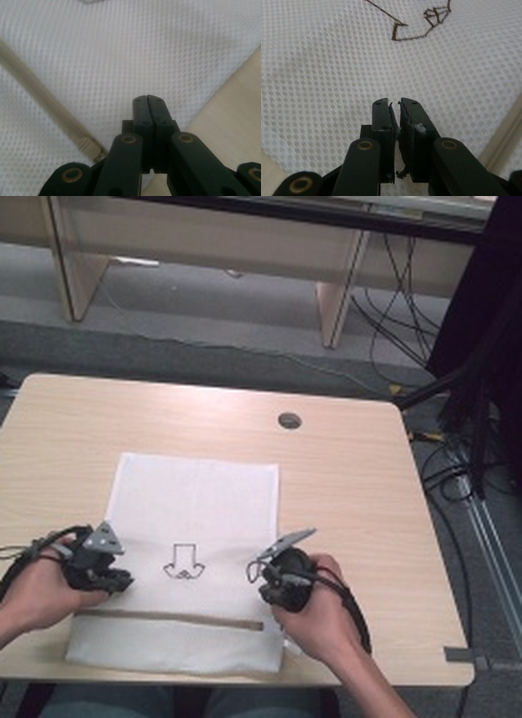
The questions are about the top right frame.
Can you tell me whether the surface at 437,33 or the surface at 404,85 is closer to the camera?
Pretty sure it's the surface at 404,85.

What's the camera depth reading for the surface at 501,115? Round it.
About 0.13 meters from the camera.

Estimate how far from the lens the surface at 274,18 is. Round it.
It's roughly 0.16 meters from the lens.

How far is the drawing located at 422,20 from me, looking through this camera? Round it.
0.17 meters or so.

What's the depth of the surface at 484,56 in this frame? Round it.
0.15 meters.

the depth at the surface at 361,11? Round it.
I'd estimate 0.16 meters.

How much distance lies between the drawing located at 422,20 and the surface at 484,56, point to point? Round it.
Somewhere around 0.06 meters.

